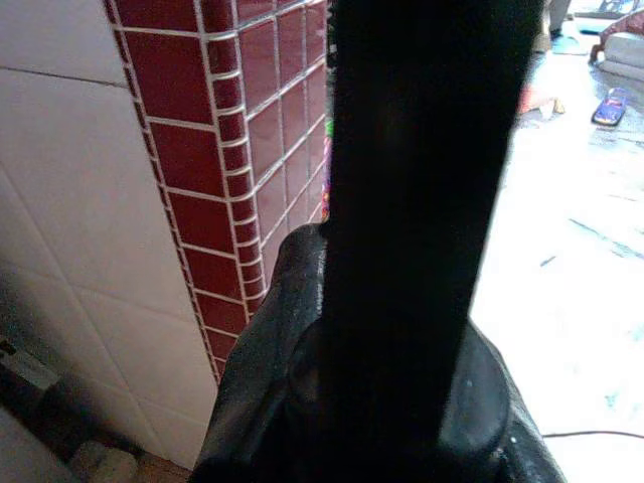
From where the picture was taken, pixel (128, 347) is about 51.4 centimetres away.
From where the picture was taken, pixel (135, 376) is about 57.1 centimetres away.
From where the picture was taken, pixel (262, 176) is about 29.6 centimetres away.
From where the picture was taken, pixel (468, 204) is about 5.1 centimetres away.
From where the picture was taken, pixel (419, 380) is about 5.7 centimetres away.
